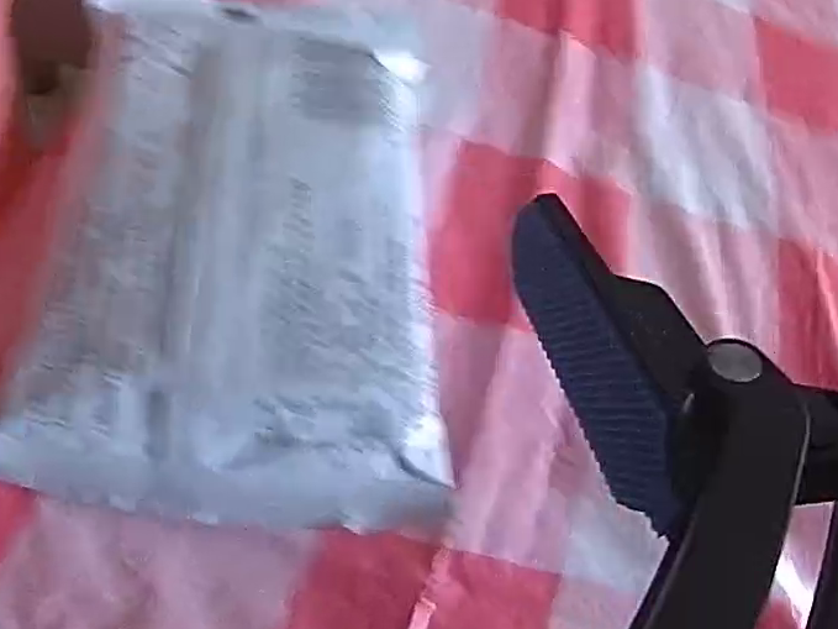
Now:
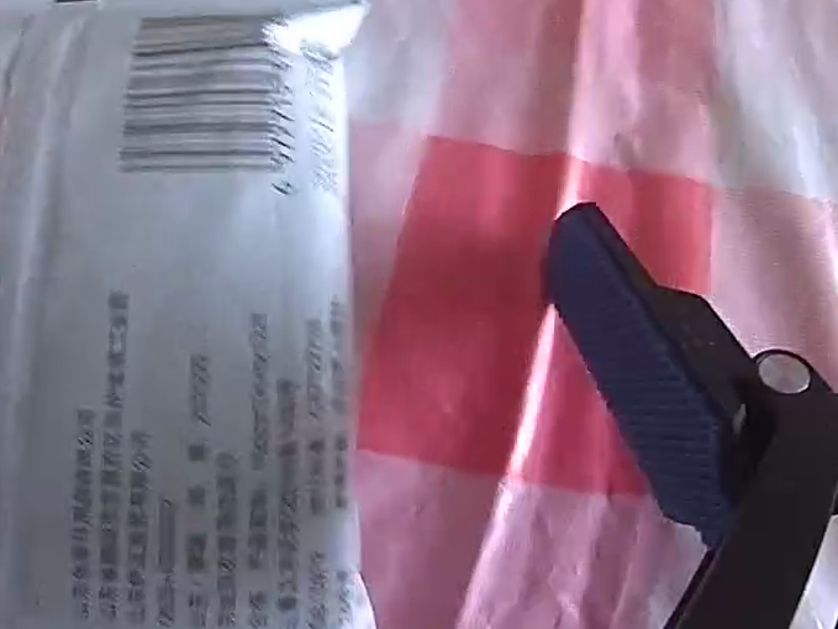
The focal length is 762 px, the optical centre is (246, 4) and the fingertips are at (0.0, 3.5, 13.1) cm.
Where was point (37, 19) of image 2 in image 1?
[217, 23]
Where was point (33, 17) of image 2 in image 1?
[214, 22]
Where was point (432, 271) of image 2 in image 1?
[464, 209]
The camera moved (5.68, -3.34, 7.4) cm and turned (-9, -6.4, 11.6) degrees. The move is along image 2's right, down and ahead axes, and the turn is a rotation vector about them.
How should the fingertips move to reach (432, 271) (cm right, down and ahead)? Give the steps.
In image 1: (464, 209)
Lens distortion: noticeable, but triangulation still works here
Corrected for the turn = (464, 209) rotated by (9, 6.4, -11.6) degrees = (578, 34)
Parallax in y = 34 - 271 = -237 px
Pixels from centre = 34 - 4 = 30 px
Depth = (focal length * move down - pixels from centre * move ahead) / parallax = (762 * (-3.34) - 30 * 7.4) / (-237) = (-2545.08 - 222) / (-237) = -2767.08 / (-237) = 11.7 cm
Right of the camera ~ 3.1 cm
Down from the camera ~ 4.4 cm
From the fingertips = (right, down, depth) - fingertips = (3.1, 4.4, 11.7) - (0.0, 3.5, 13.1) = (3.1, 0.9, -1.4) cm
Would closing now pinch that exact spot? maybe
